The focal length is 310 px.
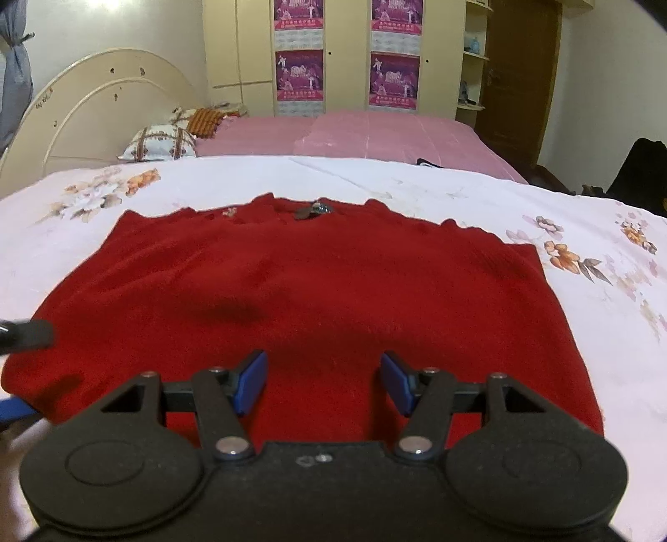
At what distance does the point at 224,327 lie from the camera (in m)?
0.183

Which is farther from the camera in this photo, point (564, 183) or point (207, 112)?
point (564, 183)

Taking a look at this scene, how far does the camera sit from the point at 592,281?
9.95 inches

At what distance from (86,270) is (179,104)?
84.62 inches

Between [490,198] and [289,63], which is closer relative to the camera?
[490,198]

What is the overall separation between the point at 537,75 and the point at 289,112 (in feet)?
8.366

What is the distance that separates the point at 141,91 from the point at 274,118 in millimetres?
943

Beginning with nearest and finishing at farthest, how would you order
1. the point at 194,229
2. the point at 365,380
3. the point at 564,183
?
1. the point at 365,380
2. the point at 194,229
3. the point at 564,183

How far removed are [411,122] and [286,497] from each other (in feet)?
6.171

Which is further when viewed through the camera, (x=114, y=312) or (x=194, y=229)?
(x=194, y=229)

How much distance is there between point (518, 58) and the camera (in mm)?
1980

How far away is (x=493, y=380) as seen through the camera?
8.4cm

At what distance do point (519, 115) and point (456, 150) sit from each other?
84.27 inches

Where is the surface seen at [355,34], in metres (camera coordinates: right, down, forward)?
(0.227, -1.935, 1.828)

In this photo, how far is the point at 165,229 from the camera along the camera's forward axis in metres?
0.282

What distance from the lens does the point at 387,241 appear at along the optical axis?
26.4 cm

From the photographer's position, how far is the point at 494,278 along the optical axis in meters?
0.221

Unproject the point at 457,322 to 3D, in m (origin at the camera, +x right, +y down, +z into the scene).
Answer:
(0.087, 0.026, 0.192)

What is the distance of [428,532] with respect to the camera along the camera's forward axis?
0.114ft

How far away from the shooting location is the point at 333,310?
0.189 m

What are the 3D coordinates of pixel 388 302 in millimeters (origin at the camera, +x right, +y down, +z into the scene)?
(41, 12, 203)

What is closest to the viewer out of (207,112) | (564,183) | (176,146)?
(176,146)

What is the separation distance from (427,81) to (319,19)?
3.273 ft
